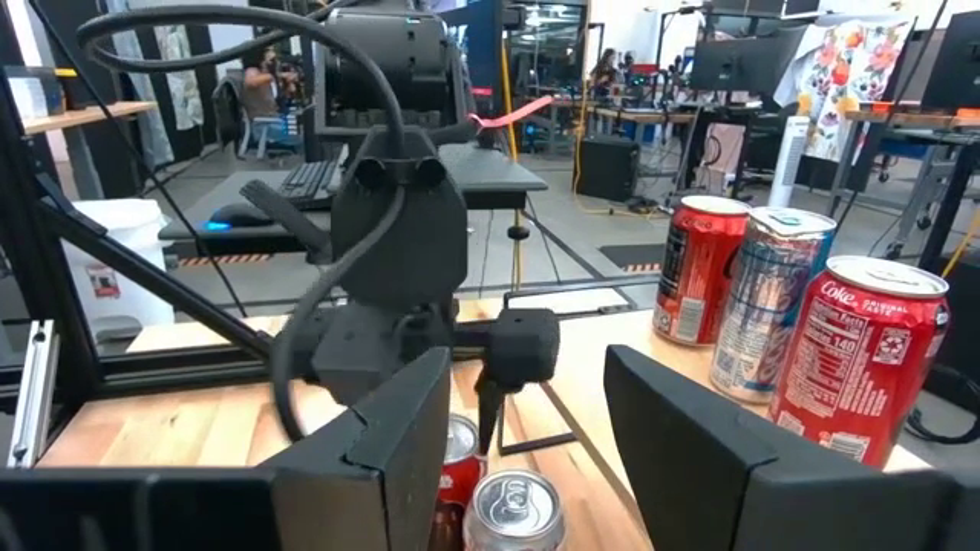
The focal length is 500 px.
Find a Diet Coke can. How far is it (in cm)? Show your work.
Location: (515, 518)
Endpoints: (467, 510), (561, 510)
Span in pixels = 561 - 467 = 94 px
Physical span ≈ 5.7 cm
Depth = focal length × physical span / span in pixels = 500 × 5.7 / 94 = 30.3 cm
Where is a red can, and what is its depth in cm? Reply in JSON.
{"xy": [868, 334], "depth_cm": 25.5}
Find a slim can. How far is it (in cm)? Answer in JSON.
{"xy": [784, 251], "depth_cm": 31.9}
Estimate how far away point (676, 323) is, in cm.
43.1
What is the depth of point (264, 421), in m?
0.546
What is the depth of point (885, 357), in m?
0.254
